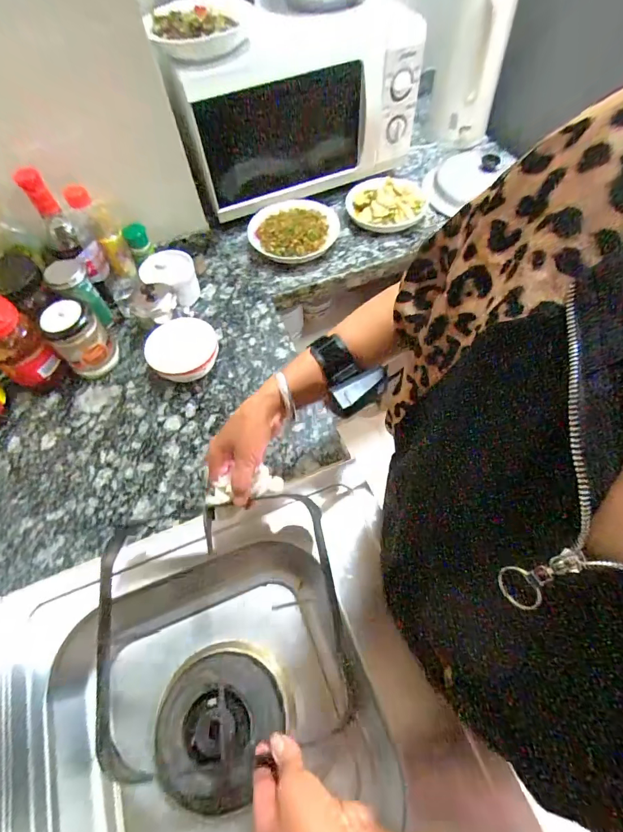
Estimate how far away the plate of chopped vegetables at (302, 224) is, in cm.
85.6
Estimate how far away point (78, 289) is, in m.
0.68
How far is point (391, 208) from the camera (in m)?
0.88
